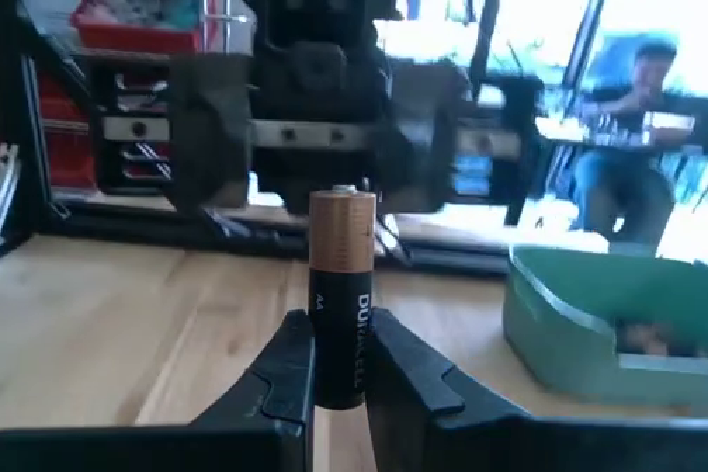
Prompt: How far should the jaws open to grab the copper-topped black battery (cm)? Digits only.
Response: 1.3

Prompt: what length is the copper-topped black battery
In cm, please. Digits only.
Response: 4.9

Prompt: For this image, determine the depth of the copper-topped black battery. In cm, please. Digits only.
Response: 10.0

